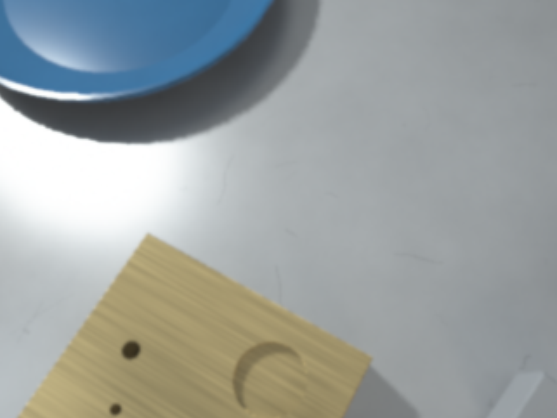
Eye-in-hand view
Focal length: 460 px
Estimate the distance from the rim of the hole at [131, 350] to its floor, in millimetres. 17mm
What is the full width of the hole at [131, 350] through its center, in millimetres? 8mm
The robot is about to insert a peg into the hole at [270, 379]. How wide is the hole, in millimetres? 33mm
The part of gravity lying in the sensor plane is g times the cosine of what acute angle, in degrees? 66 degrees
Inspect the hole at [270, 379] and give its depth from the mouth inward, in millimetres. 5mm
